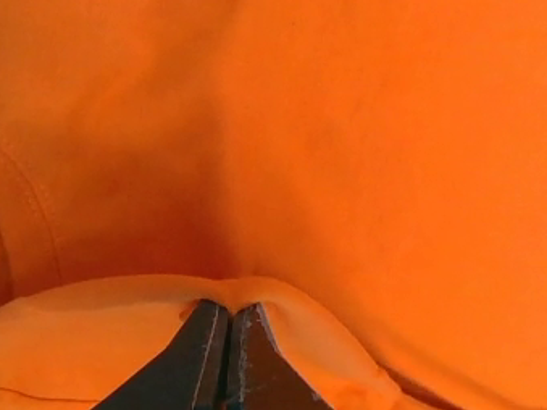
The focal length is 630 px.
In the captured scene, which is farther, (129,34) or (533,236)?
(533,236)

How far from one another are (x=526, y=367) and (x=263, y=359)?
0.268m

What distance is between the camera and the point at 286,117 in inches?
9.86

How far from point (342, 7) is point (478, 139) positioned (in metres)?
0.085

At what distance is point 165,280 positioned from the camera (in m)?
0.238

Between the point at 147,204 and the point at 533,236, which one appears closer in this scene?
the point at 147,204

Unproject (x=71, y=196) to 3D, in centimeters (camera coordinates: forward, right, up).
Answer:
(24.6, -7.9, 0.3)

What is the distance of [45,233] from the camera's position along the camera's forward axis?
0.816 ft

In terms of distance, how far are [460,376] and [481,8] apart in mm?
179

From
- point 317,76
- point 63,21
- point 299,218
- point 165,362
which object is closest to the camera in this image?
point 165,362

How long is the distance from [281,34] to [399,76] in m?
0.052

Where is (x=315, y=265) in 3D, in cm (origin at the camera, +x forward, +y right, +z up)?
(27.7, 1.8, -2.7)

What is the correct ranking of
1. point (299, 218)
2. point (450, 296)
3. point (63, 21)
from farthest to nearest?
point (450, 296), point (299, 218), point (63, 21)

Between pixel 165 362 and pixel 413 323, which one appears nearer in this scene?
pixel 165 362

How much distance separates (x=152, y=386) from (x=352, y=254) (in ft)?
0.642

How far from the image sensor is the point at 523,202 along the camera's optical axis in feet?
0.952

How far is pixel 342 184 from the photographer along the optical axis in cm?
26.5

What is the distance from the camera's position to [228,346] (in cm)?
11.1

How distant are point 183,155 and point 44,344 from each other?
8.8 cm

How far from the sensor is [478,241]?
29.1cm

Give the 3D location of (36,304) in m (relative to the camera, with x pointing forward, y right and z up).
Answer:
(0.230, -0.087, -0.036)

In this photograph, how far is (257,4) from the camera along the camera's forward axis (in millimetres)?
232

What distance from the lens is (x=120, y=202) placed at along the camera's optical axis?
25.2 centimetres
